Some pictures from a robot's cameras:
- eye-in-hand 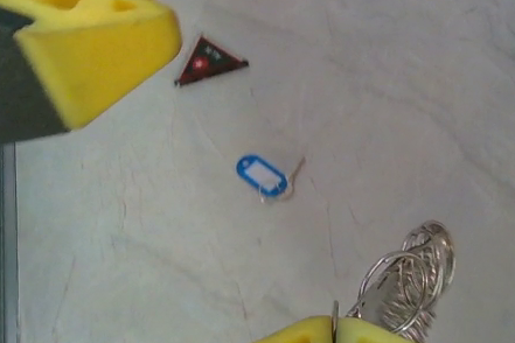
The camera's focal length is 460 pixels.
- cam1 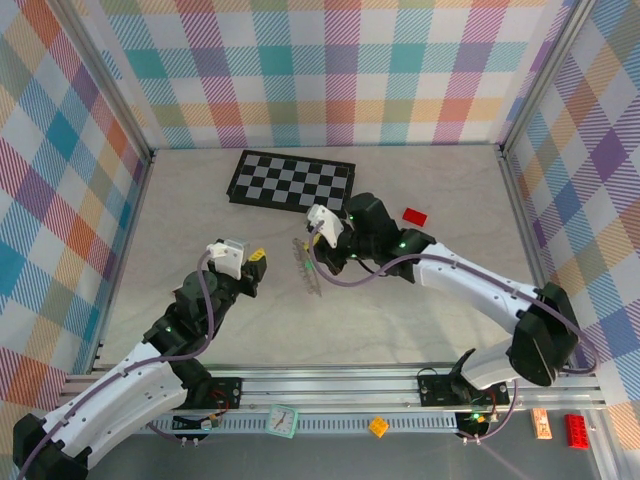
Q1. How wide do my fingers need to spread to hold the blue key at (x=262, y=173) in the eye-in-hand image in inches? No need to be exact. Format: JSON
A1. {"estimate_in": 1}

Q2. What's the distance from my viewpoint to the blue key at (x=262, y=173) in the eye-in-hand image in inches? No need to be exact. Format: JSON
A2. {"estimate_in": 14}

